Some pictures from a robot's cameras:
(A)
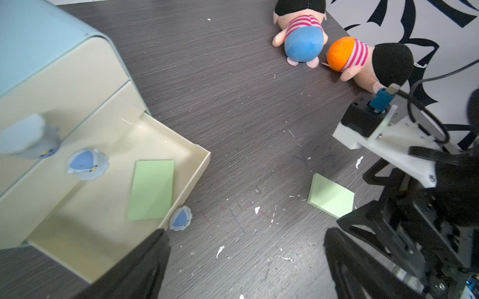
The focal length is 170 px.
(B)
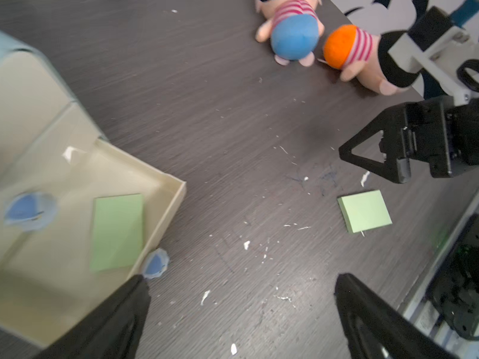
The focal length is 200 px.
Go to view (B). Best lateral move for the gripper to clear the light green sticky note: right.
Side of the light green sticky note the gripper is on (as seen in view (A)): left
